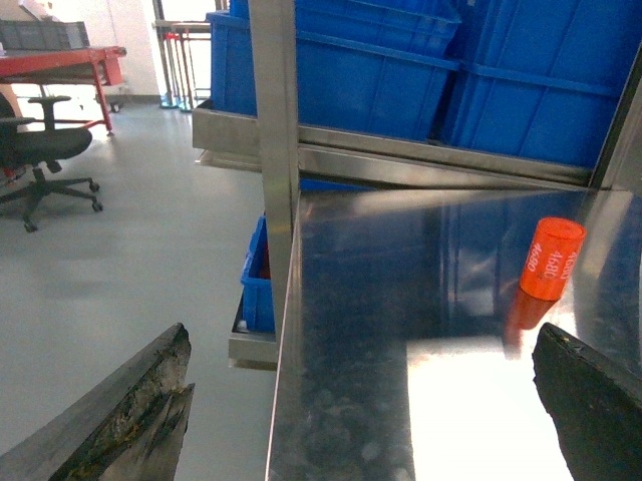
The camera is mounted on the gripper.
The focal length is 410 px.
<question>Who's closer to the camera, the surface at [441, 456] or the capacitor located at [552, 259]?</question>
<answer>The surface at [441, 456]</answer>
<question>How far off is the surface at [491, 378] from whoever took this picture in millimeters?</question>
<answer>352 millimetres</answer>
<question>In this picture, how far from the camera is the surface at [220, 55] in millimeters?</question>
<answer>728 millimetres</answer>
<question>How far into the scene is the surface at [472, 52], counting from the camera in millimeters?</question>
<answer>728 millimetres</answer>
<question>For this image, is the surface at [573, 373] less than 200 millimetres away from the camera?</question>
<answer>Yep</answer>
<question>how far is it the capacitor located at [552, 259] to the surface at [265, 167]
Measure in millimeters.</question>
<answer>475 millimetres</answer>
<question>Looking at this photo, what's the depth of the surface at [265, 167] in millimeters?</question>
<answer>710 millimetres</answer>
